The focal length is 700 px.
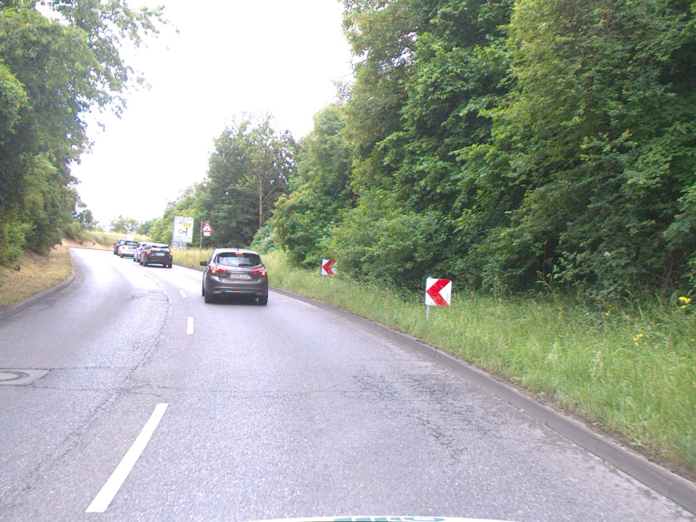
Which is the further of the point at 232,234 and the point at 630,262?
the point at 232,234

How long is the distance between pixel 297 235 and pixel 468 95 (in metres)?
15.7

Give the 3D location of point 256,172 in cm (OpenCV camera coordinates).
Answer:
(-856, -791, 6614)

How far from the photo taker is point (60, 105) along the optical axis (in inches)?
796

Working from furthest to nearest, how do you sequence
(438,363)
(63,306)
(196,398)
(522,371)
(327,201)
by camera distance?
(327,201)
(63,306)
(438,363)
(522,371)
(196,398)

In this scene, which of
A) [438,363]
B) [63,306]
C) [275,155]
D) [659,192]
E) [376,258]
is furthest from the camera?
[275,155]

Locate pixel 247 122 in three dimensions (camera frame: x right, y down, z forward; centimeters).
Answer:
(-917, -1215, 6431)

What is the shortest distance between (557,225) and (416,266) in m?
5.91

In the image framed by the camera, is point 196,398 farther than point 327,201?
No

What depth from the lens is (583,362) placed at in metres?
6.95

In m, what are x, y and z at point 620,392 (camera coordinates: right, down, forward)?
(2.34, 1.07, 6.02)

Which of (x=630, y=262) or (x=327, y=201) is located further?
(x=327, y=201)

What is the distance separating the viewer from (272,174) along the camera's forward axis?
69.9 metres

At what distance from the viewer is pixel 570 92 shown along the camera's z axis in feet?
35.8

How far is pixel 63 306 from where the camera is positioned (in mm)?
17043

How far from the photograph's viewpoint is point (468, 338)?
411 inches

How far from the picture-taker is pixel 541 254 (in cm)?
1350

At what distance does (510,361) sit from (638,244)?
11.3 ft

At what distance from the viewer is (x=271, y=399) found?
7.47 metres

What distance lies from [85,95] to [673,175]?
1551cm

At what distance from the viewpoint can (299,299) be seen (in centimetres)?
2307

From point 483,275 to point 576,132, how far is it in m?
4.77

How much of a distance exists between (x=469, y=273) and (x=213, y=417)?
1170 cm
